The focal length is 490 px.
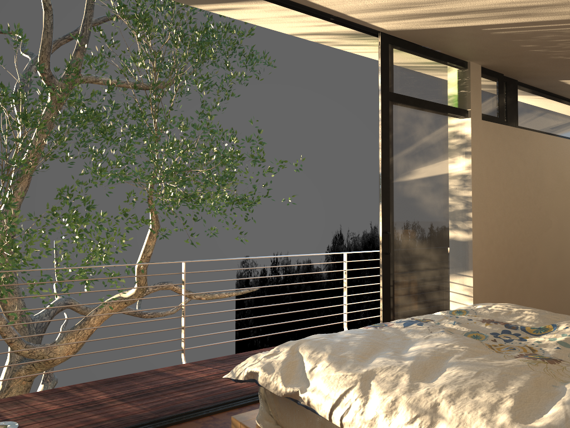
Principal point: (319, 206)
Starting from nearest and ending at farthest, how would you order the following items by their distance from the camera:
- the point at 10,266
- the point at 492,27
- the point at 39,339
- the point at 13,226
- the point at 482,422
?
the point at 482,422, the point at 492,27, the point at 10,266, the point at 13,226, the point at 39,339

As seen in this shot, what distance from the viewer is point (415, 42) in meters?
3.87

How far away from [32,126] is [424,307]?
4841mm

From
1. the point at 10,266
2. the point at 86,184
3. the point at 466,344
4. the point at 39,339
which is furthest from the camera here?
the point at 39,339

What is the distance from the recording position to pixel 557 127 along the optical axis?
18.0 feet

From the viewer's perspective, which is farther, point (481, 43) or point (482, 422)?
point (481, 43)

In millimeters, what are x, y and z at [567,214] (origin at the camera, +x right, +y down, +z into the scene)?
(2710, 83, 5375)

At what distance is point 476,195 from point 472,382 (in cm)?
308

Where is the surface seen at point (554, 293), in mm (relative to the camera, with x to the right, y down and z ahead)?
(2462, 908, 5151)

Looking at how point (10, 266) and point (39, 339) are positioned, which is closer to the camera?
point (10, 266)

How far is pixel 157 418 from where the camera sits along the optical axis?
105 inches

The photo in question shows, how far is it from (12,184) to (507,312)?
6261mm

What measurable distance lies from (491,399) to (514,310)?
1.35 meters

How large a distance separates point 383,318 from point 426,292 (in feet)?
1.66

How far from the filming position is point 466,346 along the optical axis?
1.81m

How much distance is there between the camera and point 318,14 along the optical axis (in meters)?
3.36

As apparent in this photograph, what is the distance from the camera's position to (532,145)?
494 cm

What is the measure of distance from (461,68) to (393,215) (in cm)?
154

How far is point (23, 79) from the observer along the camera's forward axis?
1176cm

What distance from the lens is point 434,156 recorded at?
4.02 metres

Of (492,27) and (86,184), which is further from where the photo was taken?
(86,184)

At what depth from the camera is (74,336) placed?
30.6ft

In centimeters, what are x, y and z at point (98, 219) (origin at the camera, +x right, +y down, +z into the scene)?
(-270, 15, 602)
